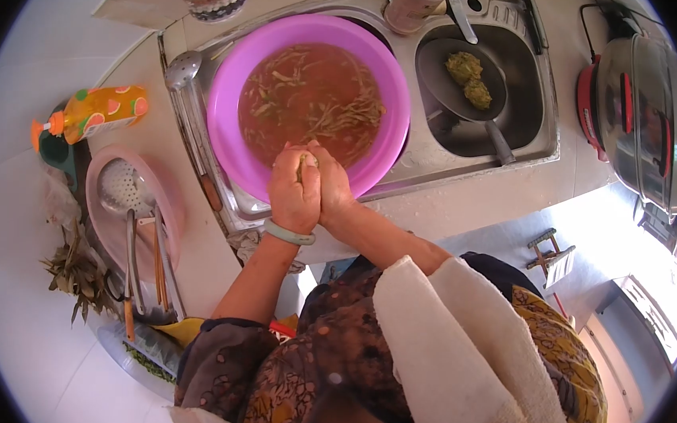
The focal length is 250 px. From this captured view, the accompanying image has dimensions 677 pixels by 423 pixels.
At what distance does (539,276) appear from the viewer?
1.218 meters

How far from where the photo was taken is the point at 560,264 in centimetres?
90.8

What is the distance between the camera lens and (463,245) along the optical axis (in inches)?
47.59

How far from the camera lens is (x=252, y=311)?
26.5cm

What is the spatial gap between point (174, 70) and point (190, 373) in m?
0.446

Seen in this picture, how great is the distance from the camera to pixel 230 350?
0.717ft

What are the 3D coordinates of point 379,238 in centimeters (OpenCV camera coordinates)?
(5.4, 3.6, 31.6)

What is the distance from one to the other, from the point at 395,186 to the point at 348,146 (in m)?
0.117

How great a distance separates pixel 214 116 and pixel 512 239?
59.69 inches

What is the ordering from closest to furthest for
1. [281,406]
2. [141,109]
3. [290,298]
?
[281,406] < [141,109] < [290,298]

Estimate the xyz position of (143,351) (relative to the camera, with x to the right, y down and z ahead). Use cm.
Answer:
(-54.4, 39.6, 43.3)

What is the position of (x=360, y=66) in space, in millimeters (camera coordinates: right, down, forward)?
(40, -263, 387)

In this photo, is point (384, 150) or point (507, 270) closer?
point (507, 270)

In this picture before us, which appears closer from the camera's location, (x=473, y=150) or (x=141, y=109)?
(x=141, y=109)

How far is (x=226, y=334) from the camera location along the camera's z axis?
0.228 m

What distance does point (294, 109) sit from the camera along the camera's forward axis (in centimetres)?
42.8

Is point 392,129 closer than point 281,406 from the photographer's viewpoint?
No

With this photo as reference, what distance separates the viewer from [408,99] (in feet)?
1.179

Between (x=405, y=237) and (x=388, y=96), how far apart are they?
0.239 metres

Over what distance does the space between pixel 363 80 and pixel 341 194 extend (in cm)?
23.6

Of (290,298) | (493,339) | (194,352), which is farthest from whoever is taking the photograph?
(290,298)

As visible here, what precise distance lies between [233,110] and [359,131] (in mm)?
242

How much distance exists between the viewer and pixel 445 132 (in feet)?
1.573
